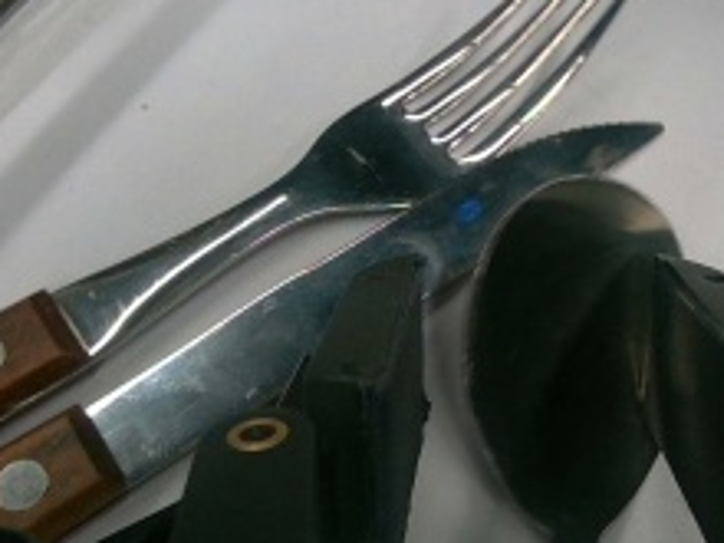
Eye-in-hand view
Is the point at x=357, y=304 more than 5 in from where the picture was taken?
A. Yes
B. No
B
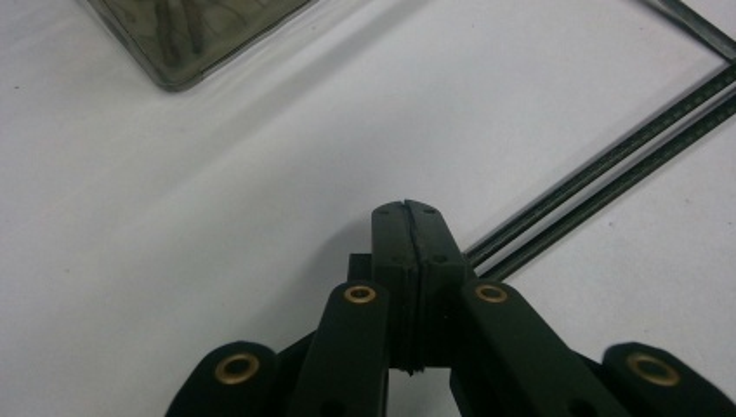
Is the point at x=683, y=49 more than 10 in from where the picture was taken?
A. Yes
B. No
B
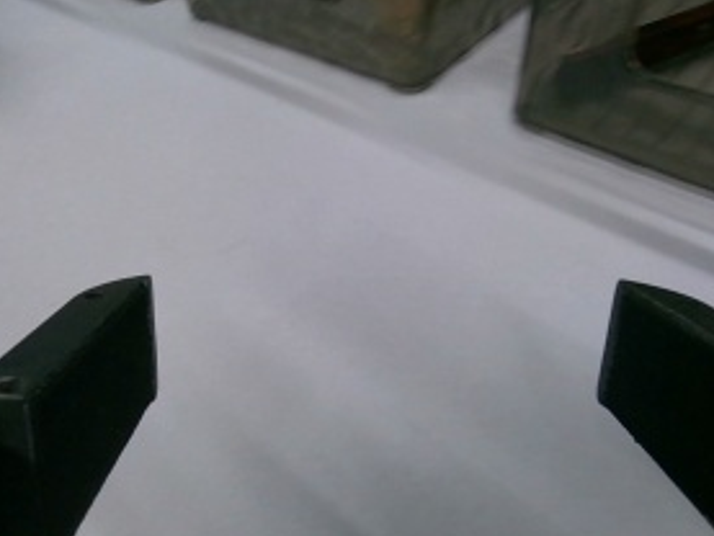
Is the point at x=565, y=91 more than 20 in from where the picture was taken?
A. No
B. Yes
A
